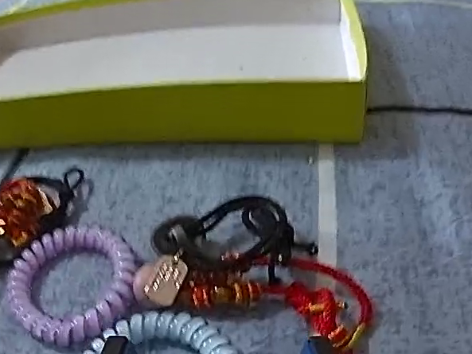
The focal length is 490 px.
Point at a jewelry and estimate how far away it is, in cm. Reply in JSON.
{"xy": [78, 328], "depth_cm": 15.5}
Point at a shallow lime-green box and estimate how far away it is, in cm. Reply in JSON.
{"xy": [263, 59], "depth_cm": 28.1}
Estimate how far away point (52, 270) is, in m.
0.184
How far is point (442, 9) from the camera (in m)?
0.320
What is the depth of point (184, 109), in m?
0.214
